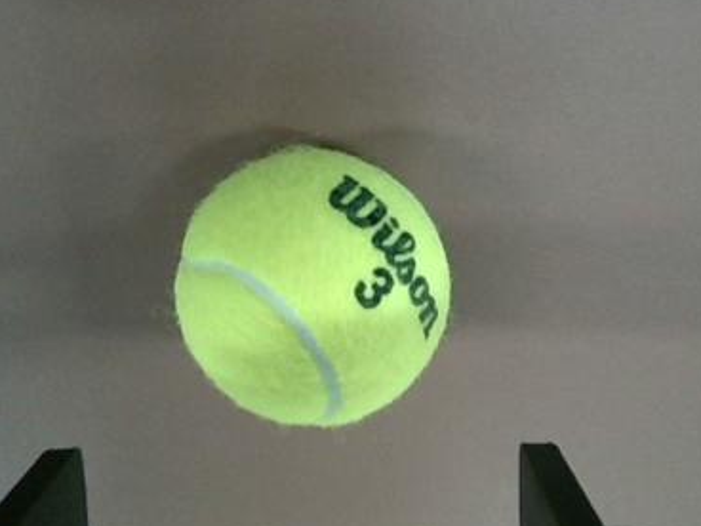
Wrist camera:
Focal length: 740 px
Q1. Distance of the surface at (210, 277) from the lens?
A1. 16.7 cm.

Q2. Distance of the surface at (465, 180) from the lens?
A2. 20.8 cm.

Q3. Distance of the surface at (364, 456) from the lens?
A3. 26.2 cm.

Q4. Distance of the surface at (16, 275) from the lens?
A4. 22.5 cm.

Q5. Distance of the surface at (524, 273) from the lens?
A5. 22.4 cm.

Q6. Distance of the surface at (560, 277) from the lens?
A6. 22.5 cm.

